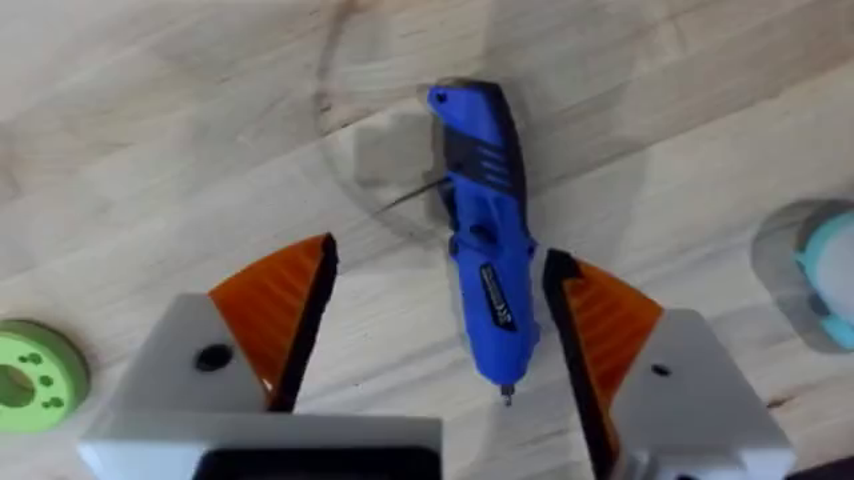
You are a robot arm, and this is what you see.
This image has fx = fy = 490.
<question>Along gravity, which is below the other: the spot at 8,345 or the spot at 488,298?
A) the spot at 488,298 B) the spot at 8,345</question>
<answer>B) the spot at 8,345</answer>
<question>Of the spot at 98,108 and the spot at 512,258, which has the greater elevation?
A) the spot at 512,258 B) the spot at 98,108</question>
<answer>A) the spot at 512,258</answer>
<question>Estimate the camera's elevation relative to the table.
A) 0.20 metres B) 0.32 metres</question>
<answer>B) 0.32 metres</answer>
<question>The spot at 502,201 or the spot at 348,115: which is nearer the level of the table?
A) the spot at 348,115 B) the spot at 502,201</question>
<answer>A) the spot at 348,115</answer>
